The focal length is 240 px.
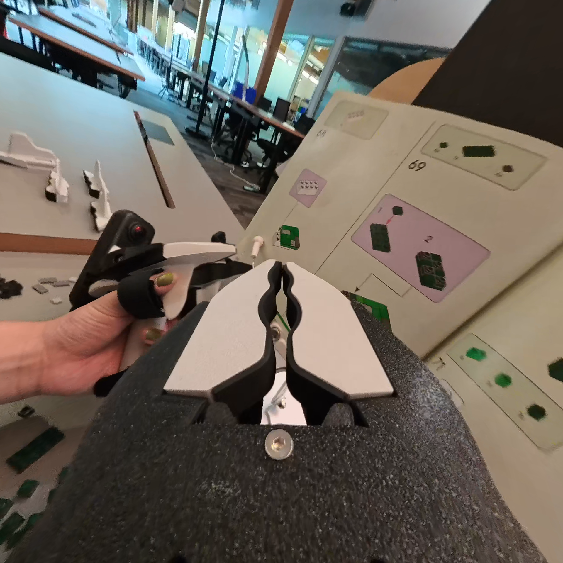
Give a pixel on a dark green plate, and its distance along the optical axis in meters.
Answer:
(35,447), 0.204 meters

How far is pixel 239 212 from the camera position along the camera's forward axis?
247.7cm

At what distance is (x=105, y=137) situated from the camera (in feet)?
2.316

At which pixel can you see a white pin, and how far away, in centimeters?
(257,242), 22.1 centimeters

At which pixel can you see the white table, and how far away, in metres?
[91, 137], 0.667 metres

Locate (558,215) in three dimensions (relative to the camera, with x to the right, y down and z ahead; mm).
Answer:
(131, -31, 112)

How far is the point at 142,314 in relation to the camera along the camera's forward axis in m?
0.182

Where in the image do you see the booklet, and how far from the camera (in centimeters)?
[381,213], 15.4 centimeters

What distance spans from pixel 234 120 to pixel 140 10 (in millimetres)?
3879

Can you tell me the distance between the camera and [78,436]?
22.2 cm

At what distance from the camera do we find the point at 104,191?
39.3 cm

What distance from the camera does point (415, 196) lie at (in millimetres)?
142

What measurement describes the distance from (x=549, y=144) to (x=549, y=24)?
3.01 inches

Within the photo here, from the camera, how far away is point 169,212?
1.746ft

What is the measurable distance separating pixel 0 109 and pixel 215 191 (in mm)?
519

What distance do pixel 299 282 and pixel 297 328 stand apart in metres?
0.029

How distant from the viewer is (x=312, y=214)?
0.628 feet

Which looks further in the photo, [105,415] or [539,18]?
[539,18]

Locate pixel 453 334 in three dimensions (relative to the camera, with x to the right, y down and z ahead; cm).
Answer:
(10.0, 3.1, 13.7)

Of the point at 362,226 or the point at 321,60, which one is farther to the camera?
the point at 321,60

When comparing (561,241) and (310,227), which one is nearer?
(561,241)
